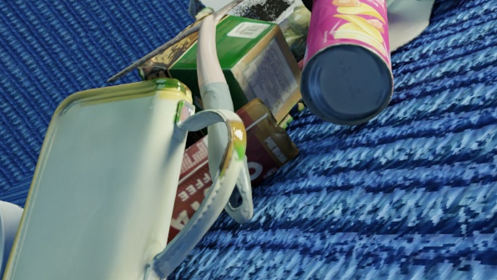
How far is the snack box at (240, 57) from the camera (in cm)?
74.3
